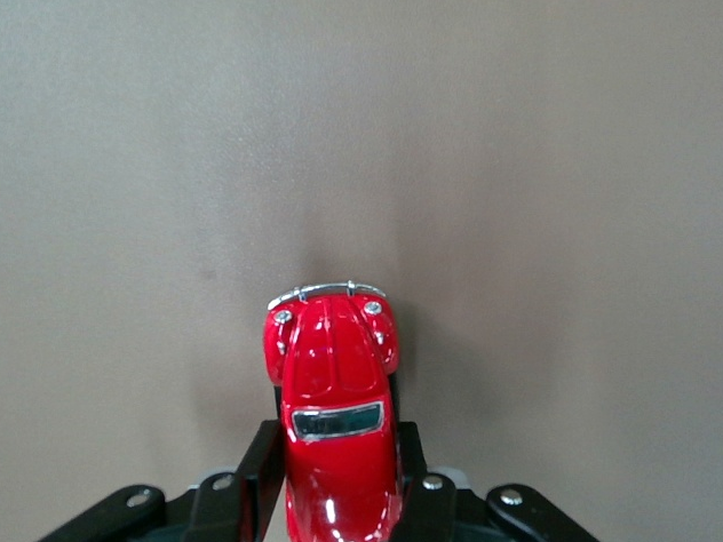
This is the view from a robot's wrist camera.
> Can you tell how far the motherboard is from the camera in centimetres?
not in this picture
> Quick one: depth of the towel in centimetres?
towel not found
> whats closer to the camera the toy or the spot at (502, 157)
the toy
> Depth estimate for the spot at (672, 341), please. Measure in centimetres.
17.5 centimeters
